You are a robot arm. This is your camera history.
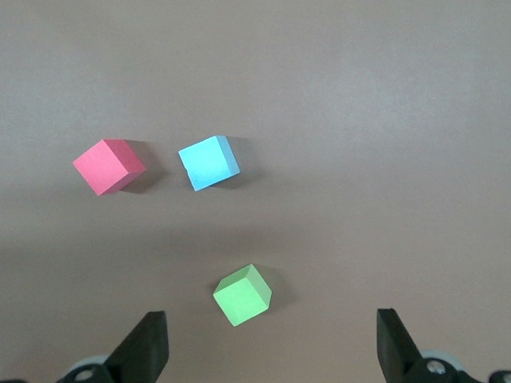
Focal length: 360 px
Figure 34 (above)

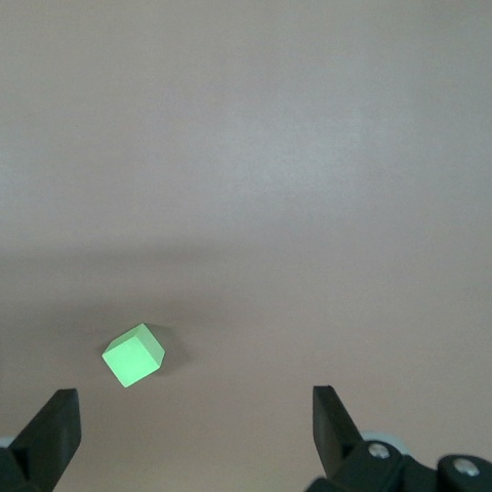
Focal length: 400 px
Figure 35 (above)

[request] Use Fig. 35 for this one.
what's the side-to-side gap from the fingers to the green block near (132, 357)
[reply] 11.4 cm left
